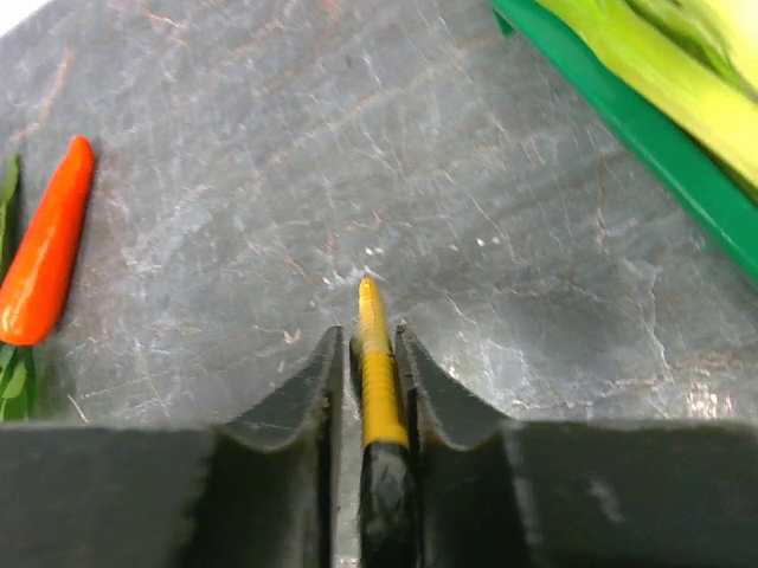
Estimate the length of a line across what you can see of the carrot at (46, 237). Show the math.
True size ~ 16.9 cm
Edges: (20, 345), (71, 141)
Size in pixels = sqrt((71 - 20)**2 + (345 - 141)**2) = 210 px
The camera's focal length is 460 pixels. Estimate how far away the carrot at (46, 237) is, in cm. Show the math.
Distance from the camera = focal length * true size / size in pixels = 460 * 16.9 / 210 = 37.0 cm
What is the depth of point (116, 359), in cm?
35.2
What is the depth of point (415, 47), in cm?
24.2
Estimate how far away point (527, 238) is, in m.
0.208
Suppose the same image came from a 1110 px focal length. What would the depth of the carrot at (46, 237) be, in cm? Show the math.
Distance from the camera = focal length * true size / size in pixels = 1110 * 16.9 / 210 = 89.3 cm
